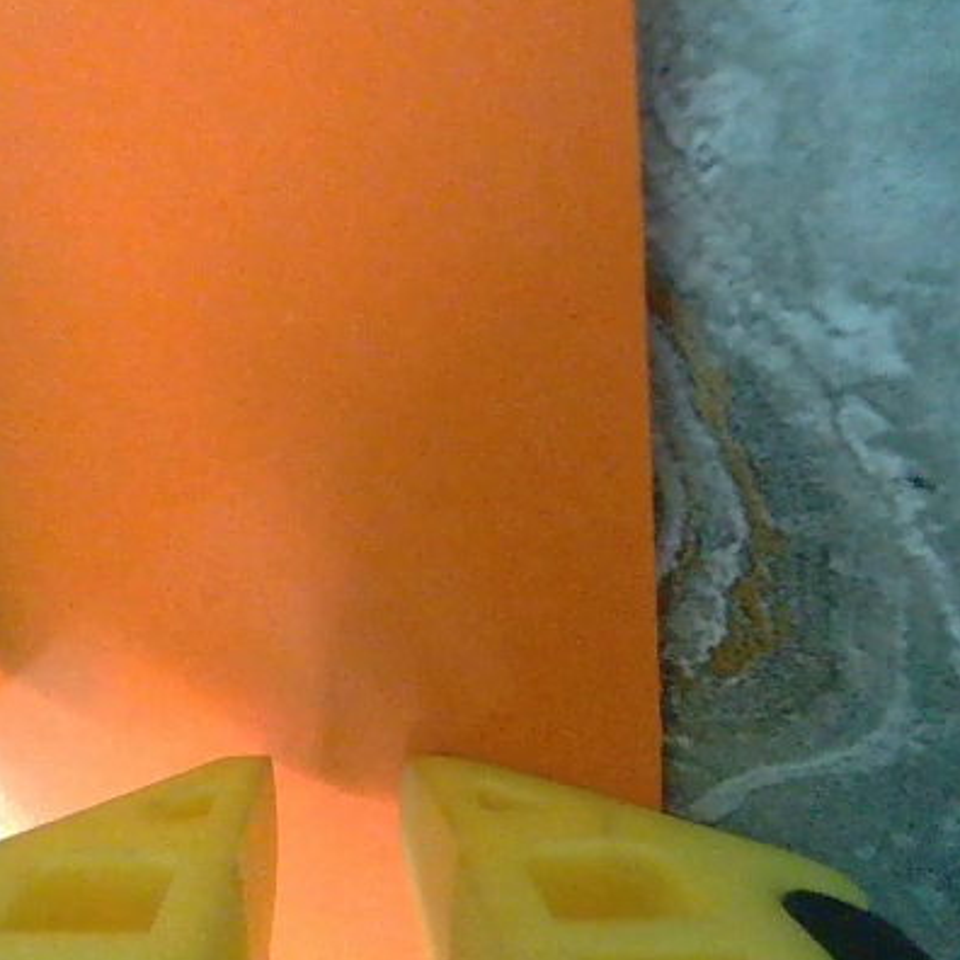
How far is the orange paper at 229,168 from the fingertips, broken down into sideways, up-down and forward-back? Report lengths in mm. Count right and up and forward as positive.
Answer: -11, 59, 10
